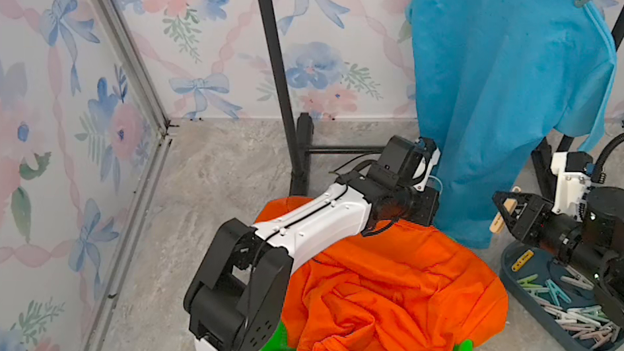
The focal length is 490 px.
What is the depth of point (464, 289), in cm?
82.8
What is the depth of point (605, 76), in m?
0.626
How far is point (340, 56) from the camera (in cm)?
113.1
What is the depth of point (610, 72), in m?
0.620
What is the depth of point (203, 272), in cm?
54.3
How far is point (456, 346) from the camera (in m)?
0.804
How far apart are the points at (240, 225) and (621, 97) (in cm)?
110.2
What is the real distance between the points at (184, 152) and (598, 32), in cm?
94.2
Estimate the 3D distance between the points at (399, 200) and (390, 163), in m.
0.073
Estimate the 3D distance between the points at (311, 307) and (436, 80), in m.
0.494
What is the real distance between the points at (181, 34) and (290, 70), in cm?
24.8
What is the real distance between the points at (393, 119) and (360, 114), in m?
0.085
